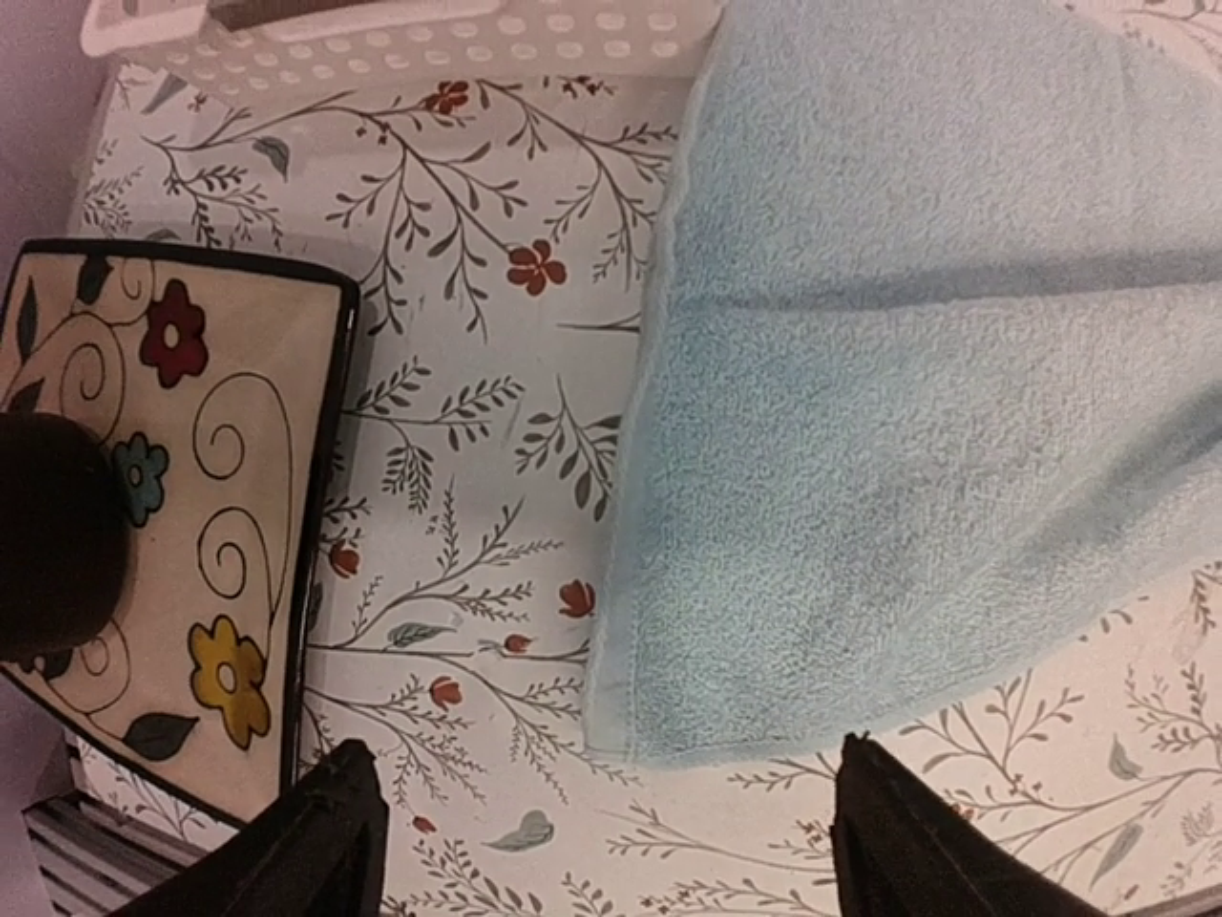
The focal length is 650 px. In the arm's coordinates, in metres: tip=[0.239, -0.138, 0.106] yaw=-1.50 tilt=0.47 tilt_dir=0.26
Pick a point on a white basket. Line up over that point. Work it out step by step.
White basket: at (409, 39)
Where the gripper would land: (639, 622)
Gap right in the image ≈ -0.068 m
Gap up in the image ≈ 0.182 m
Image right, in the arm's axes = (cos(yaw), sin(yaw)) = (cos(-1.50), sin(-1.50)) = (0.071, -0.997)
Image up, in the arm's axes = (-sin(yaw), cos(yaw)) = (0.997, 0.071)
Move = gap right × image right + gap up × image up = -0.068 × (0.071, -0.997) + 0.182 × (0.997, 0.071) = (0.177, 0.081) m
New position = tip + move = (0.239, -0.138) + (0.177, 0.081) = (0.416, -0.057) m
Distance to move = √(0.177² + 0.081²) = 0.195 m
Lined up before moving (within 0.02 m)? 0.195 ≥ 0.02, so no
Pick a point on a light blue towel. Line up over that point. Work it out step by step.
Light blue towel: at (923, 430)
Where the gripper would land: (639, 622)
Gap right in the image ≈ 0.089 m
Gap up in the image ≈ 0.059 m
Image right, in the arm's axes = (cos(yaw), sin(yaw)) = (cos(-1.50), sin(-1.50)) = (0.071, -0.997)
Image up, in the arm's axes = (-sin(yaw), cos(yaw)) = (0.997, 0.071)
Move = gap right × image right + gap up × image up = 0.089 × (0.071, -0.997) + 0.059 × (0.997, 0.071) = (0.065, -0.085) m
New position = tip + move = (0.239, -0.138) + (0.065, -0.085) = (0.304, -0.223) m
Distance to move = √(0.065² + (-0.085)²) = 0.107 m
Lined up before moving (within 0.02 m)? 0.107 ≥ 0.02, so no
